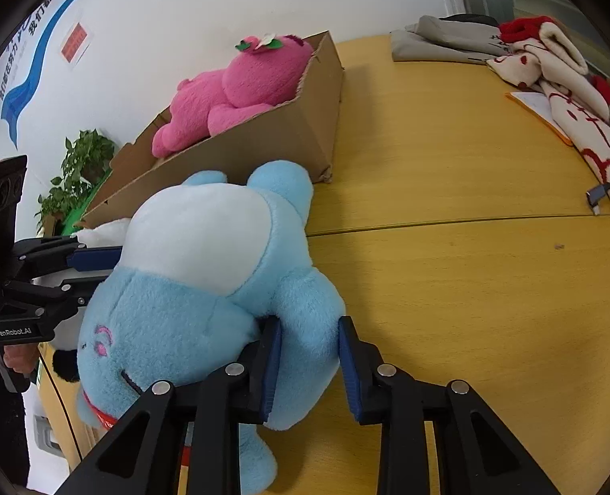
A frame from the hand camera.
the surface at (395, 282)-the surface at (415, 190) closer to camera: The surface at (395, 282)
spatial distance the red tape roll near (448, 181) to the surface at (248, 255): Red tape roll not visible
